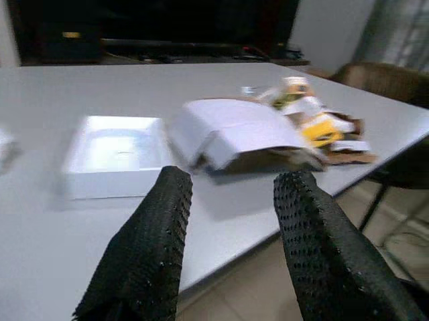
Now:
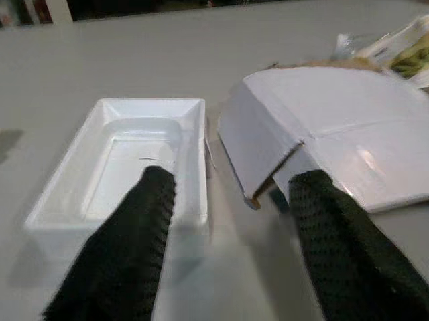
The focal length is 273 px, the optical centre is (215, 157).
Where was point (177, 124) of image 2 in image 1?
[143, 132]
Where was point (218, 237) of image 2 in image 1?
hidden
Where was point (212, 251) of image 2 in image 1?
hidden
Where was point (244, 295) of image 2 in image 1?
[192, 205]
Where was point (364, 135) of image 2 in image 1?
[247, 127]
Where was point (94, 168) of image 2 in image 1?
[89, 156]
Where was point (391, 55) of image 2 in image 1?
[272, 98]
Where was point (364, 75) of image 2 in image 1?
[251, 104]
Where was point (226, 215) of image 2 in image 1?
hidden
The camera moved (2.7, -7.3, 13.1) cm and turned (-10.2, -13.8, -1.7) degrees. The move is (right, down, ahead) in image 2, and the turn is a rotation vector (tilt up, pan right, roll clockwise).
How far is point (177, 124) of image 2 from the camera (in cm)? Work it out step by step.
Same point in image 1: (143, 132)
Lens distortion: small
Without the rotation = (143, 132) rotated by (10.2, 13.8, 1.7) degrees = (211, 82)
Disparity in y = 82 − 124 = -42 px
Pixels from centre = 82 − 157 = -75 px
Depth = (focal length × move down − pixels from centre × move ahead) ÷ disparity = (273 × (-7.3) − (-75) × 13.1) ÷ (-42) = (-1992.9 − (-982.5)) ÷ (-42) = -1010.4 ÷ (-42) = 24.1 cm
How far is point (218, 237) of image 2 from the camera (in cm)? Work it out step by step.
Same point in image 1: hidden, so can't triangulate
Depth ≈ 16.8 cm
